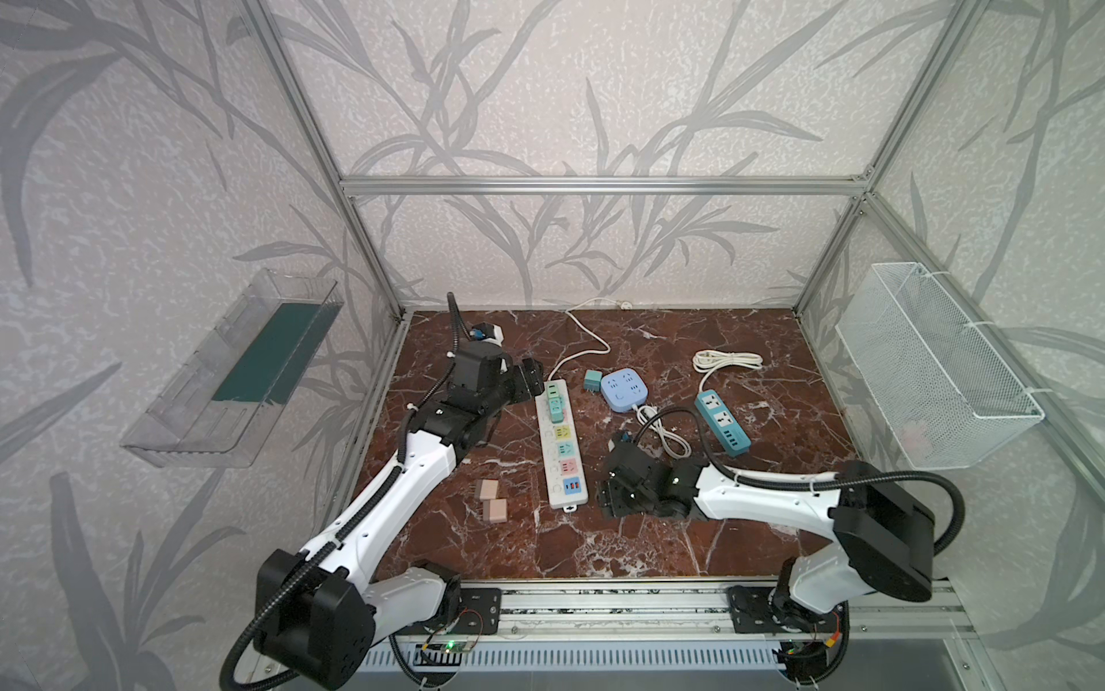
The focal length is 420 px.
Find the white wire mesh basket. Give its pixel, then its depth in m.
(928, 396), 0.808 m
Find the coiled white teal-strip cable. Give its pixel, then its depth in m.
(704, 360), 1.101 m
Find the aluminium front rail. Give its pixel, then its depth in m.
(617, 611), 0.771 m
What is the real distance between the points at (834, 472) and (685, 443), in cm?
49.4
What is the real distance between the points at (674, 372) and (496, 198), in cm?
62.4
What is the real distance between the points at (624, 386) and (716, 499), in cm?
49.3
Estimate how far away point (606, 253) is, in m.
1.152
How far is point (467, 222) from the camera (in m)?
1.070
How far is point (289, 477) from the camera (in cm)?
83.8
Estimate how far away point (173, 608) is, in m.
0.598
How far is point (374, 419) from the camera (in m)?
1.038
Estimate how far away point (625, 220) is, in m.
1.072
